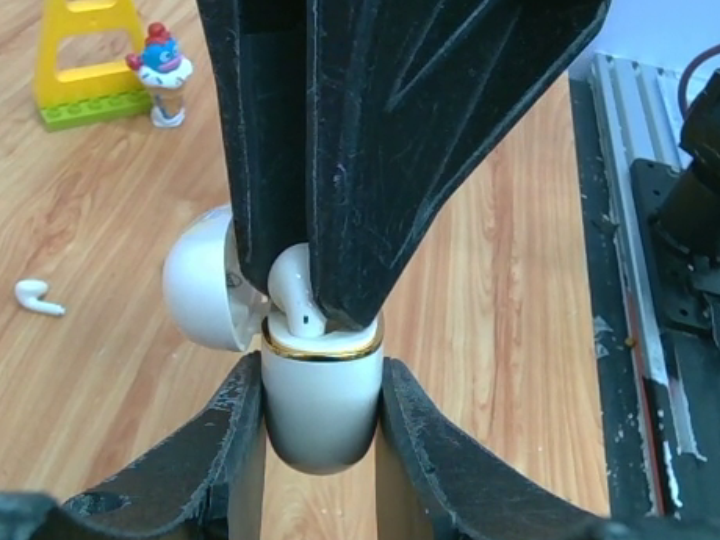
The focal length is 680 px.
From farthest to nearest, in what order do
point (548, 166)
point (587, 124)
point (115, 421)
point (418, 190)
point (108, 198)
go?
1. point (587, 124)
2. point (548, 166)
3. point (108, 198)
4. point (115, 421)
5. point (418, 190)

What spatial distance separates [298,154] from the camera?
0.394ft

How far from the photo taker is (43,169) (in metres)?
0.473

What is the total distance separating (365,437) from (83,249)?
35.9cm

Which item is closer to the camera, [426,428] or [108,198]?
[426,428]

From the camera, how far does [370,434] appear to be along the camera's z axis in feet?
0.399

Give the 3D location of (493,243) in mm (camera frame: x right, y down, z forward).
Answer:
(99, -20, 511)

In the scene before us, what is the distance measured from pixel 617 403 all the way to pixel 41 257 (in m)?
0.380

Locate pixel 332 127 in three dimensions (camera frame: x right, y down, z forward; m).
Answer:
(-0.004, -0.021, 0.102)

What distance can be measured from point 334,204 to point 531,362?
35.6 cm

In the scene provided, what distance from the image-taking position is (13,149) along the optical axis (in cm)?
48.3

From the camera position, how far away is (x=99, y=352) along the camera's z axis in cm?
37.8

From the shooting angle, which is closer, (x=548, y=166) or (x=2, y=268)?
(x=2, y=268)

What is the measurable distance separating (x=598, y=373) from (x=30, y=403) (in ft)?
1.159

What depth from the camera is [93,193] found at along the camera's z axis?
0.468 m

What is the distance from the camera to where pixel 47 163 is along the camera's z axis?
18.87 inches

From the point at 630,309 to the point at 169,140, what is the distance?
37.0cm

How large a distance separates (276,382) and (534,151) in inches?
21.14

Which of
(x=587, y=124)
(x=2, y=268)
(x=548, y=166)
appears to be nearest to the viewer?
(x=2, y=268)

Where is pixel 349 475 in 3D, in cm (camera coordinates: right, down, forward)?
(-0.6, 10.9, 35.7)

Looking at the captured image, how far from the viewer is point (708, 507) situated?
38.6 cm

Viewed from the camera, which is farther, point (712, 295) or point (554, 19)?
point (712, 295)

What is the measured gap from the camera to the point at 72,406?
0.352 meters
